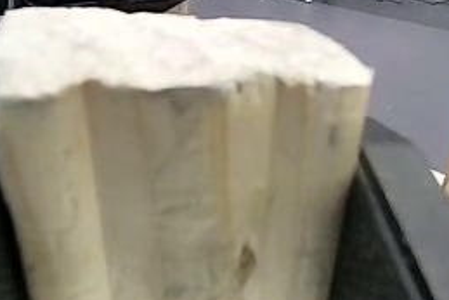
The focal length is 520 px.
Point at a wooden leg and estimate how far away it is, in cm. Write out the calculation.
Location: (175, 151)
Endpoints: (18, 235), (337, 235)
Apparent span = 337 - 18 = 319 px
Actual span ≈ 4.3 cm
Depth = focal length · actual span / apparent span = 520 · 4.3 / 319 = 7.0 cm
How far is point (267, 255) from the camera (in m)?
0.07
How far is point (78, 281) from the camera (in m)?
0.07
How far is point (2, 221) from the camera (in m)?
0.07
